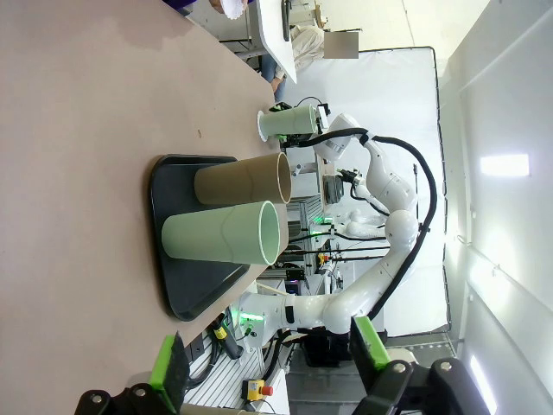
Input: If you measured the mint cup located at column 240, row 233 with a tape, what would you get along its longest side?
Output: close to 17.4 cm
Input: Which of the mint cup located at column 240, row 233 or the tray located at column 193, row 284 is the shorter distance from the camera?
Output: Should be the mint cup.
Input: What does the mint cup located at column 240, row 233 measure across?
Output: Roughly 7.1 cm.
